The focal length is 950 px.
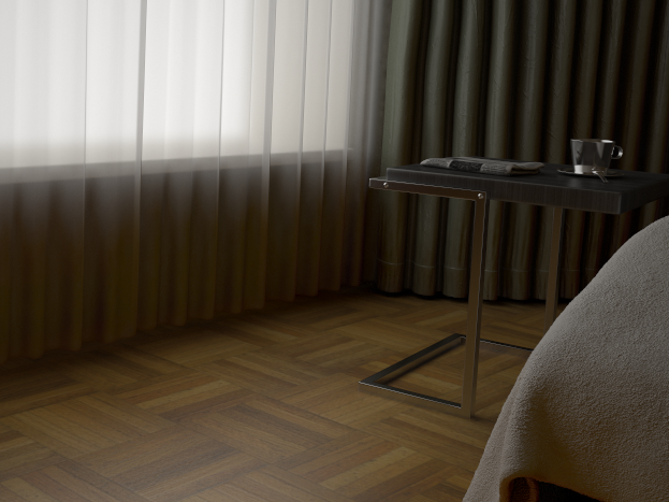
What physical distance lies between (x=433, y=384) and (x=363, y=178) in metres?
0.92

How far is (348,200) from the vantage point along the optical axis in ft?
10.1

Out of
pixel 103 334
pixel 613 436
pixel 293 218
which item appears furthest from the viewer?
pixel 293 218

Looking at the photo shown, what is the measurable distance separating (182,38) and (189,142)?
0.88ft

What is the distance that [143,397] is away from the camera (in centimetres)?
209

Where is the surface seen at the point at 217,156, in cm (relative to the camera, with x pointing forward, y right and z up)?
(252, -31, 25)

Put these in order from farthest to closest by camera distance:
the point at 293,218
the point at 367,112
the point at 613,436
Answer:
the point at 367,112
the point at 293,218
the point at 613,436

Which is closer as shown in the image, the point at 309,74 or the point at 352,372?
the point at 352,372

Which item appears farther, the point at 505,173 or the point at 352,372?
the point at 352,372

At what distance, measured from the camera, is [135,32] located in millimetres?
2260

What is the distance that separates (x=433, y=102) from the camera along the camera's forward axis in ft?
9.92

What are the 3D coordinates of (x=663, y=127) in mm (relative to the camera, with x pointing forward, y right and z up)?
(3166, 1076, 408)

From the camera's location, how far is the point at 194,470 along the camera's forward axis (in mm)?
1742

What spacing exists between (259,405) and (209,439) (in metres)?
0.22

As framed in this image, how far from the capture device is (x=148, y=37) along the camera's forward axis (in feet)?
7.65

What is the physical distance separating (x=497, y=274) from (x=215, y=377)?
1.19 m

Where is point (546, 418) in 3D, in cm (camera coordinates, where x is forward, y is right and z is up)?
(134, 29, -23)

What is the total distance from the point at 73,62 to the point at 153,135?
0.31 metres

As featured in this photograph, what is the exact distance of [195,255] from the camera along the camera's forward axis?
8.44 feet

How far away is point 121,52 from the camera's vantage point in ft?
7.27

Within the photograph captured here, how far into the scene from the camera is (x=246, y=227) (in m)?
2.67

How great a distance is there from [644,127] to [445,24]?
799 mm

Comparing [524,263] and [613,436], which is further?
[524,263]
